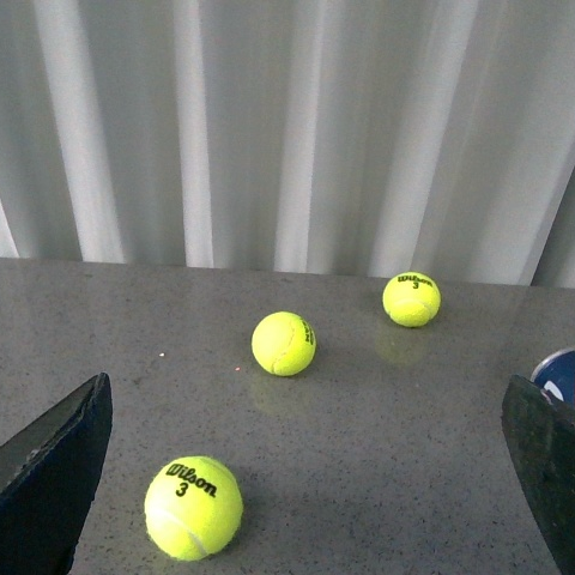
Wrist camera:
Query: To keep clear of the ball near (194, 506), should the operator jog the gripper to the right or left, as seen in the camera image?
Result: right
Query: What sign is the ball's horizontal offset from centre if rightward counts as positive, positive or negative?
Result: negative
